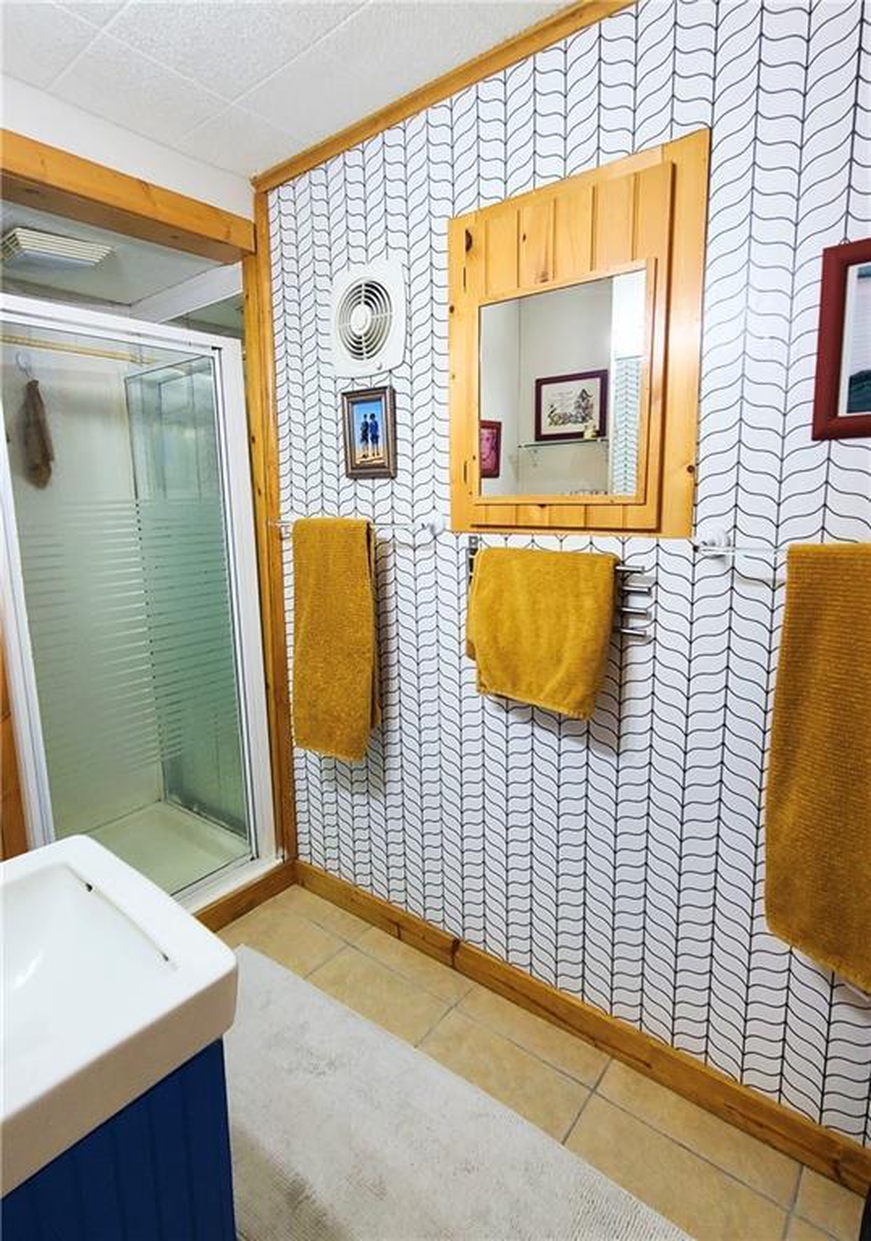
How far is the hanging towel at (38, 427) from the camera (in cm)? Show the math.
Endpoints: (32, 378), (41, 489)
Actual size ≈ 31.6 cm
Apparent size = √((41 − 32)² + (489 − 378)²) = 111 px
Focal length ≈ 650 px
Depth = focal length × actual size / apparent size = 650 × 31.6 / 111 = 185.0 cm
